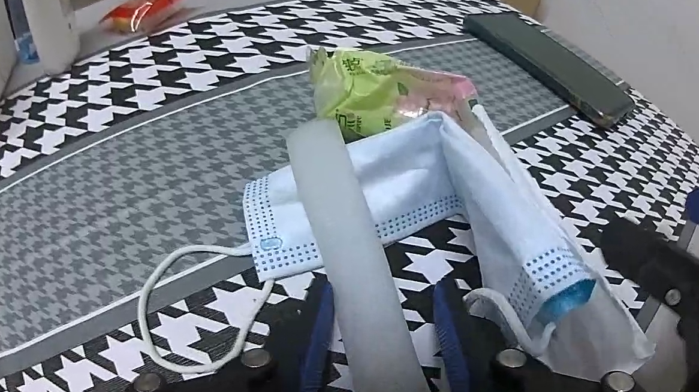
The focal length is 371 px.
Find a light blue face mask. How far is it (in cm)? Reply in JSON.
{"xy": [415, 182], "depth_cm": 14.5}
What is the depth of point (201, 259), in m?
0.13
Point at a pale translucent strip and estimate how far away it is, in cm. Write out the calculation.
Pixel: (348, 231)
Endpoints: (327, 273), (385, 254)
Apparent size = √((385 − 327)² + (273 − 254)²) = 61 px
True size ≈ 2.1 cm
Depth = focal length × true size / apparent size = 371 × 2.1 / 61 = 12.8 cm
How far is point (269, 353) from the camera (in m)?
0.08
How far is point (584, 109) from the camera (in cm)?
24.1
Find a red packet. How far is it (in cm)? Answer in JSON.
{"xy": [145, 7], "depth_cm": 23.2}
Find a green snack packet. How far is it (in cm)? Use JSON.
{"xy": [361, 88], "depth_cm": 15.0}
